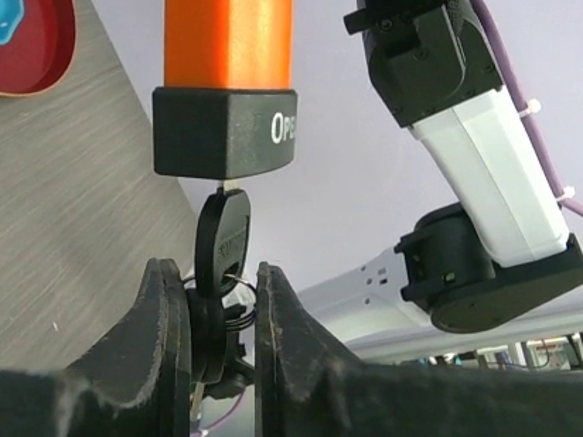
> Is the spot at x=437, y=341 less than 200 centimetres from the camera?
yes
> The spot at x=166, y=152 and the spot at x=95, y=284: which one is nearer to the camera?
the spot at x=166, y=152
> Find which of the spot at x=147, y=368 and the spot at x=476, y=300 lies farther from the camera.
the spot at x=476, y=300
